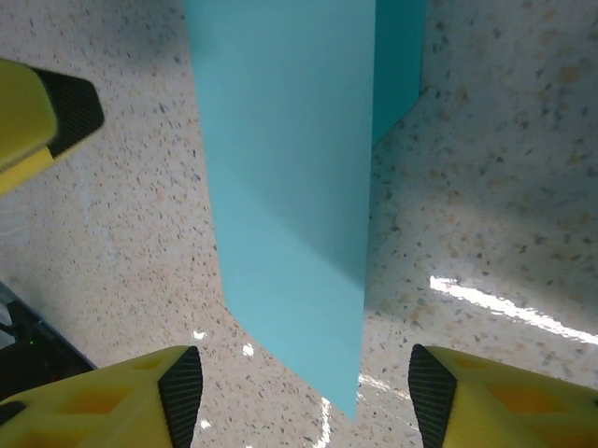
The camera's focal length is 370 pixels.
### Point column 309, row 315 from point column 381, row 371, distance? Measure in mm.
48

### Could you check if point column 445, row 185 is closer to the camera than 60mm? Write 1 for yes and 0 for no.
0

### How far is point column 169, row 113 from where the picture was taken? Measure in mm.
178

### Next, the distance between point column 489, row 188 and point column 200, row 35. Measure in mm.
120

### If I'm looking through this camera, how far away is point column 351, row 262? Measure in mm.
101

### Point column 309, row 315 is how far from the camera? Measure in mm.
124

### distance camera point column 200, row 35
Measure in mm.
143

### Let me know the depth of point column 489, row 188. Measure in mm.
105

